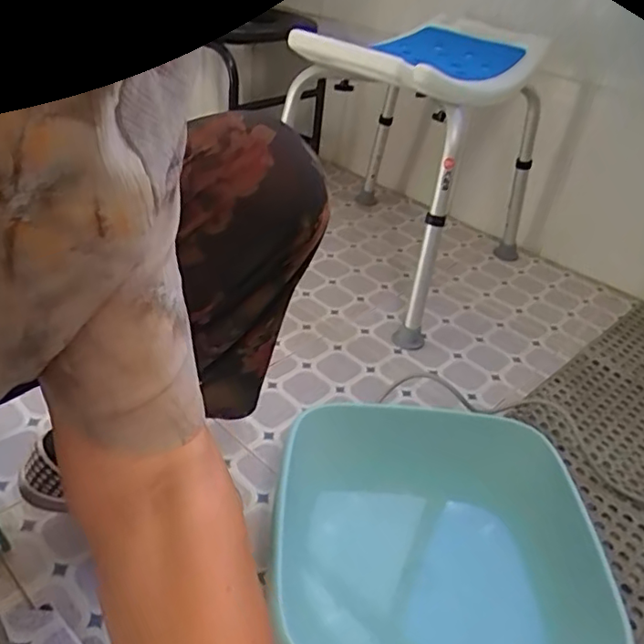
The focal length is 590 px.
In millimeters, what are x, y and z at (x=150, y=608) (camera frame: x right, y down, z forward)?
(-80, 135, 275)

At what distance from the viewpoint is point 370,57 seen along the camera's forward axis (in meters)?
0.907

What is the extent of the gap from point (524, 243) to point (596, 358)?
484 millimetres

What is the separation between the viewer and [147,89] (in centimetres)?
22.0

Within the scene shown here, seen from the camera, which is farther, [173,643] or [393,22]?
[393,22]

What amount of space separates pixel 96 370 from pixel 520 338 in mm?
1019

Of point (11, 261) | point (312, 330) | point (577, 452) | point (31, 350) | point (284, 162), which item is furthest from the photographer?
point (312, 330)

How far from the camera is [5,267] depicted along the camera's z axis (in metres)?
0.219

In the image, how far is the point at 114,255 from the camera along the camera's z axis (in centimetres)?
22.7

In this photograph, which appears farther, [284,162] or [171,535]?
[284,162]

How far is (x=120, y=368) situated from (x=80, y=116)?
0.359 ft

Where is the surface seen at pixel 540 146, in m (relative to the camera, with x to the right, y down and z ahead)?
(0.544, -0.437, 1.457)

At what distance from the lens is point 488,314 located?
4.052 ft

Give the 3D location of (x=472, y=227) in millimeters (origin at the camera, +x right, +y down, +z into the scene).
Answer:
(392, -247, 1531)

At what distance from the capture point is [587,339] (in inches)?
44.47

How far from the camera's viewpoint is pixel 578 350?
1.107 m

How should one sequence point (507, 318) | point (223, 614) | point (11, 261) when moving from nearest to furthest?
point (11, 261) < point (223, 614) < point (507, 318)

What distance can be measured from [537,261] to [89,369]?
1377 mm

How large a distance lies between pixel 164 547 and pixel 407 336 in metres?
0.835

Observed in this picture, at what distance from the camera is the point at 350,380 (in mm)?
956

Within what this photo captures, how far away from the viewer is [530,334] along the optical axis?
1150 millimetres

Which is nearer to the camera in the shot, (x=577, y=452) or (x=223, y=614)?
(x=223, y=614)

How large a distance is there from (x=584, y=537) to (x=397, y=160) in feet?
4.077
